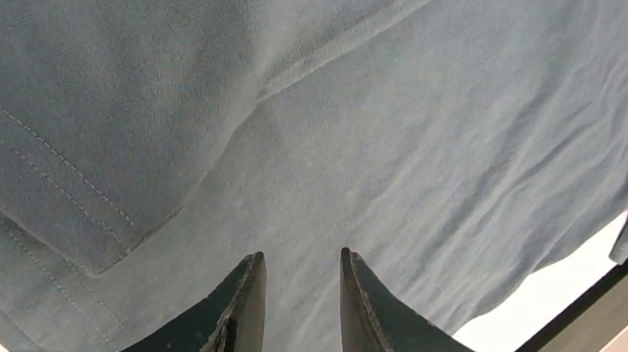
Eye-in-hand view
(1) What's the camera's distance to the double-stitched hem near (19, 150)?
A: 5.2 in
B: 26.3 in
C: 8.9 in
D: 15.3 in
Solution: A
(2) How far across, left or right, is the double-stitched hem near (19, 150) from the jaws?
A: 2.8 in to the right
B: 2.8 in to the left
Solution: B
